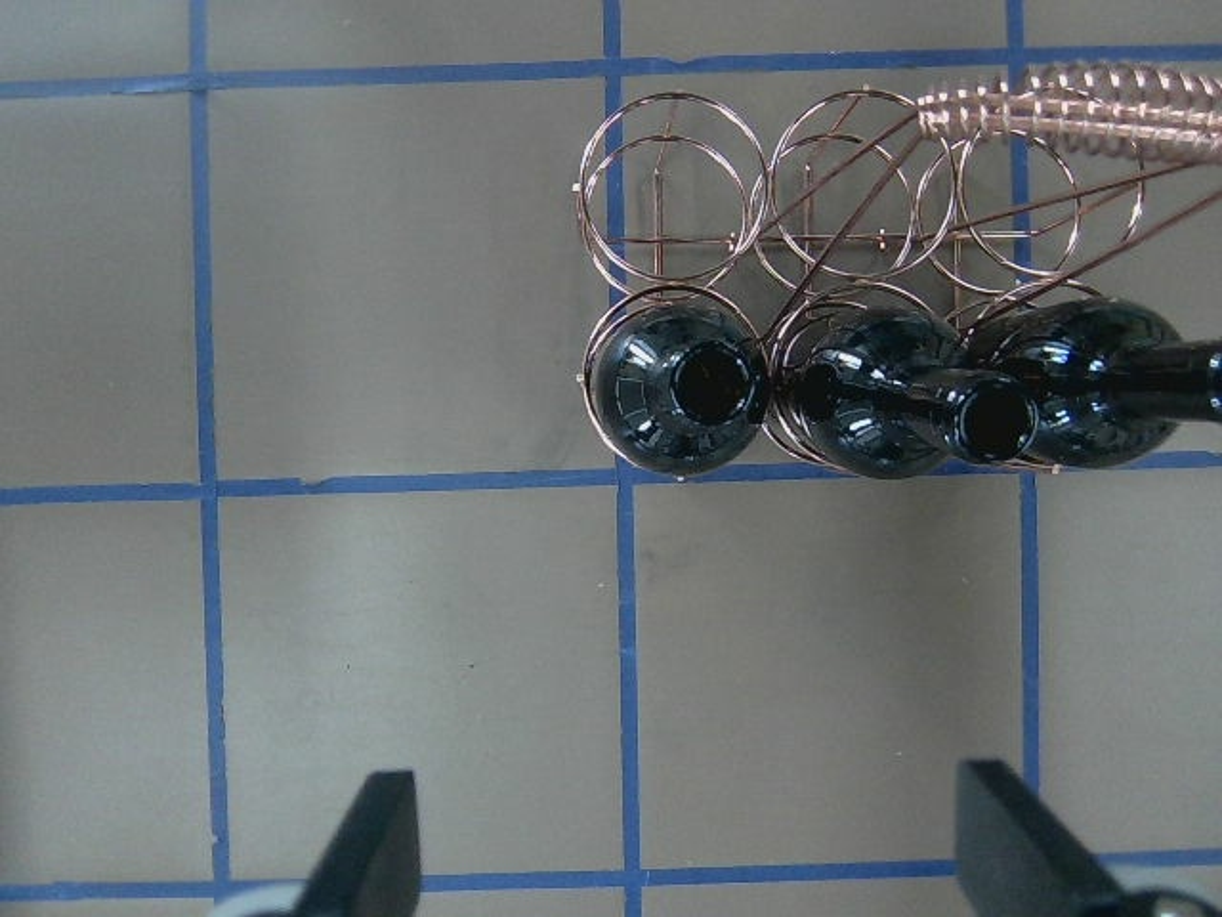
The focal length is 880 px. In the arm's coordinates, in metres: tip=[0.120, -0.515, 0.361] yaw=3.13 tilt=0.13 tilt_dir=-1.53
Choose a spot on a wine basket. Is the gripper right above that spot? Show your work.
Wine basket: pixel (661, 182)
Where the gripper would land: (643, 577)
Offset right in the picture ≈ 0.013 m
Offset up in the picture ≈ 0.230 m
Picture right, in the arm's axes = (cos(yaw), sin(yaw)) = (cos(3.13), sin(3.13)) = (-1.000, 0.012)
Picture up, in the arm's axes = (-sin(yaw), cos(yaw)) = (-0.012, -1.000)
Move = offset right × picture right + offset up × picture up = 0.013 × (-1.000, 0.012) + 0.230 × (-0.012, -1.000) = (-0.016, -0.230) m
Goal = tip + move = (0.120, -0.515) + (-0.016, -0.230) = (0.104, -0.745) m
Distance to move = √((-0.016)² + (-0.230)²) = 0.231 m
Lined up (within 0.02 m)? 0.231 ≥ 0.02, so no
